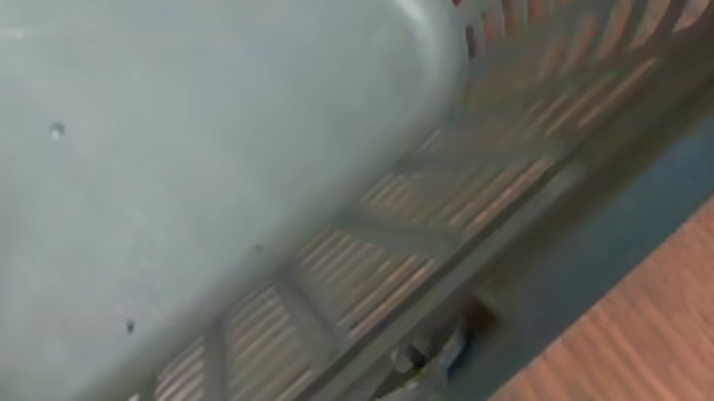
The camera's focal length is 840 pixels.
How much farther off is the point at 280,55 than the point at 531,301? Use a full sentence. From the camera, the point at 280,55 is more distant than the point at 531,301 by 26.1 cm.
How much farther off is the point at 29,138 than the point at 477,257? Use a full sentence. From the camera, the point at 29,138 is more distant than the point at 477,257 by 22.7 cm.
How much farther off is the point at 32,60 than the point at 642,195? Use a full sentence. From the camera, the point at 32,60 is more distant than the point at 642,195 by 23.7 cm.
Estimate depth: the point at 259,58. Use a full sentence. From where the picture was taken, the point at 259,58 is about 41.7 cm away.
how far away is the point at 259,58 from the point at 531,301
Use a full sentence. The distance from the point at 531,301 to the point at 259,58 is 28.7 cm.
